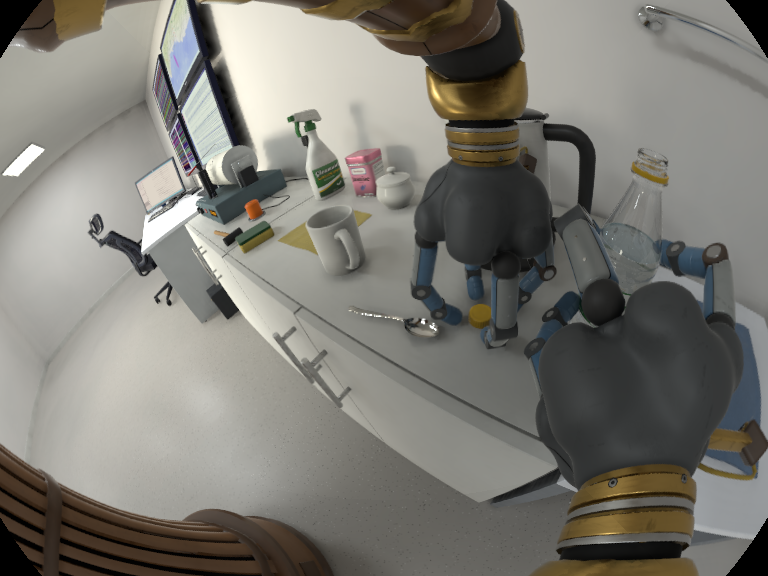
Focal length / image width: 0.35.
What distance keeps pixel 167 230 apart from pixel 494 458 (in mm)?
2064

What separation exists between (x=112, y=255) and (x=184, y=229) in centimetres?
381.7

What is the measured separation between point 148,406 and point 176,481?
2.292 ft

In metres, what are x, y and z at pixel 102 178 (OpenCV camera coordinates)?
(-4.763, -1.853, 2.472)

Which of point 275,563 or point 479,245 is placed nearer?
point 479,245

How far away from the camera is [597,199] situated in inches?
16.22

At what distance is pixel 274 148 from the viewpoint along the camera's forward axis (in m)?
1.06

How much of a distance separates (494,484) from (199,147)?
2.39 meters

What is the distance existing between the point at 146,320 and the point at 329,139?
108.67 inches

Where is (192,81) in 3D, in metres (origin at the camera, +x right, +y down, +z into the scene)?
(-1.117, -1.204, 0.954)

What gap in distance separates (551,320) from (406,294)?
0.691 ft

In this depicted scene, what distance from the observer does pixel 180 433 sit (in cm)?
106.9

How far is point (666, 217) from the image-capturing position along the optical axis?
309 mm

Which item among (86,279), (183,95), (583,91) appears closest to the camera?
(583,91)

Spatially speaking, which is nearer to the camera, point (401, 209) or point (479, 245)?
point (479, 245)

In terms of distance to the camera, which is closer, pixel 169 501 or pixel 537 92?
pixel 537 92

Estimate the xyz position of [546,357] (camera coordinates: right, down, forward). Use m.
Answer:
(0.077, 0.033, 0.108)

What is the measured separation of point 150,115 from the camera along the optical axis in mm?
2732

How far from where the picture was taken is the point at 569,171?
0.42 metres

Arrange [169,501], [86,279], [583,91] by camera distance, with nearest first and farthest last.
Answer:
[583,91]
[169,501]
[86,279]

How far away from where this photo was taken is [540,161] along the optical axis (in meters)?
0.28

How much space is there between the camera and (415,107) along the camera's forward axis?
1.828 feet

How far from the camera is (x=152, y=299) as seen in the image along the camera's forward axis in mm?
2360
